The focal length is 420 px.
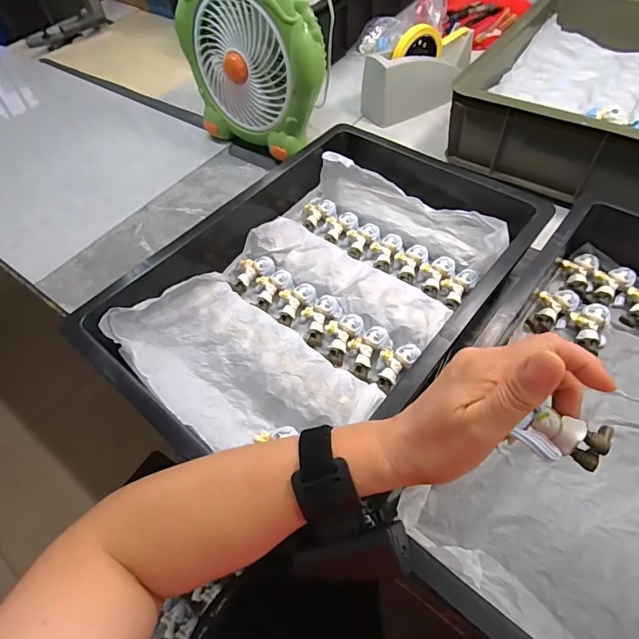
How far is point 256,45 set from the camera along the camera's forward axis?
0.558m

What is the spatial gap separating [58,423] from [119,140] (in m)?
1.093

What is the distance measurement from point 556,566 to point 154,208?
2.087ft

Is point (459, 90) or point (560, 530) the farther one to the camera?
point (459, 90)

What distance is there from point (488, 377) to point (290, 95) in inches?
19.62

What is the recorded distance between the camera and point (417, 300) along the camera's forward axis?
0.458m

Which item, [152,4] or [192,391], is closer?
[192,391]

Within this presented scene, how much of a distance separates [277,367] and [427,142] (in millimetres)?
497

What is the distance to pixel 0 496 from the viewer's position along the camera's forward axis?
155.3cm

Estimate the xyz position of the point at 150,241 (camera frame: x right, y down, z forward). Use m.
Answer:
(-0.238, -0.110, 0.584)

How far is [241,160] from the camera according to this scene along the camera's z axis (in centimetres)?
68.5

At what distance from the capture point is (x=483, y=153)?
0.595 meters

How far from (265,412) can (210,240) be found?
22.9 centimetres

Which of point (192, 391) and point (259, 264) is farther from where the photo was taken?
point (259, 264)

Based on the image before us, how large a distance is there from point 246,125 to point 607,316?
0.554 metres

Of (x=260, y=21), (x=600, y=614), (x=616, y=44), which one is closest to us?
(x=600, y=614)

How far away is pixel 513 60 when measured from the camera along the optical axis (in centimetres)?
65.2

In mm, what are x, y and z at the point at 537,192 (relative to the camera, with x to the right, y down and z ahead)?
(308, -179, 585)

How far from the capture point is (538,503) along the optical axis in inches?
14.39

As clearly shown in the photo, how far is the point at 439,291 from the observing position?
1.598 feet

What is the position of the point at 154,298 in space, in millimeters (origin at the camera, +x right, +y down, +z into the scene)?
(-176, -23, 442)

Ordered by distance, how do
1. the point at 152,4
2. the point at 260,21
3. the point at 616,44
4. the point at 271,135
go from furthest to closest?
the point at 152,4 → the point at 616,44 → the point at 271,135 → the point at 260,21

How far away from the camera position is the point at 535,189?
585 mm
